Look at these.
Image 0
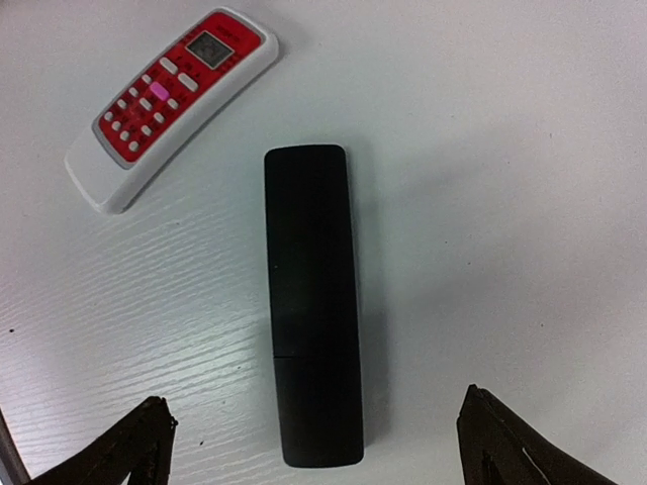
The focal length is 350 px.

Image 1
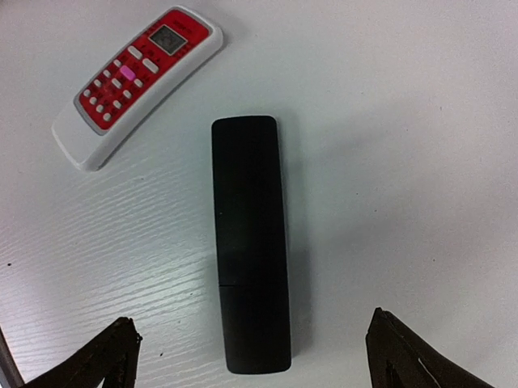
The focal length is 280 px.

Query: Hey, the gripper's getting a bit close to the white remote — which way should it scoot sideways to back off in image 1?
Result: right
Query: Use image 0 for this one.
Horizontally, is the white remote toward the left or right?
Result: left
